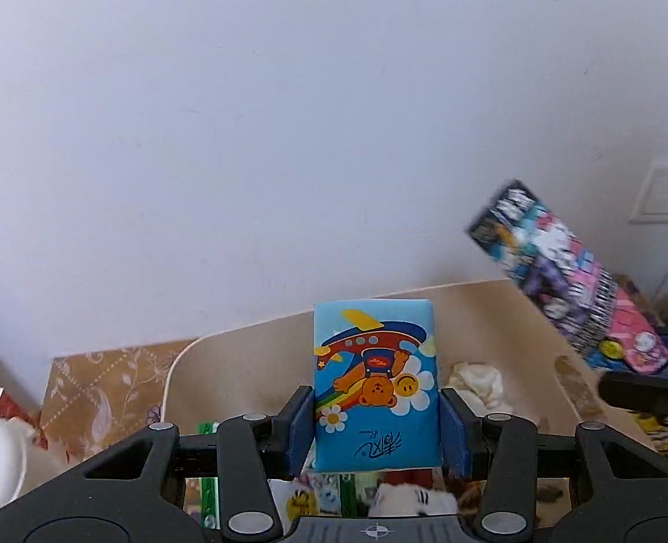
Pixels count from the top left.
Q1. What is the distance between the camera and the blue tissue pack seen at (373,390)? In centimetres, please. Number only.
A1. 13.2

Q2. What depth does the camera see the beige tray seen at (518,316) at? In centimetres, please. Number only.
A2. 31.2

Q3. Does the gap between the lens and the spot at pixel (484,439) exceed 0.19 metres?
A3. No.

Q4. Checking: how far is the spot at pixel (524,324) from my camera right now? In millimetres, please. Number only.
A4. 311

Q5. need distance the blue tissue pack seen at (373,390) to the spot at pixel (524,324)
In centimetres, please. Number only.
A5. 22.6

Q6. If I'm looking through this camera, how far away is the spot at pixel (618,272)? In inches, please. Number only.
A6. 18.7

